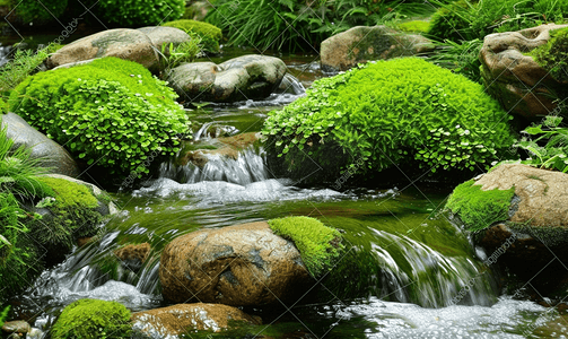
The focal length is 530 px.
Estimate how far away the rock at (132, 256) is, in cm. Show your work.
Opposite edges: (113, 252), (150, 252)
Actual span ~ 34.8 cm
Span in pixels = 150 - 113 = 37 px
Depth = focal length * actual span / span in pixels = 530 * 34.8 / 37 = 498.5 cm
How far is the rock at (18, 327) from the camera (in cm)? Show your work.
Opposite edges: (1, 326), (31, 327)
Actual span ~ 22.3 cm
Span in pixels = sqrt((31 - 1)**2 + (327 - 326)**2) = 30 px
Depth = focal length * actual span / span in pixels = 530 * 22.3 / 30 = 394.0 cm
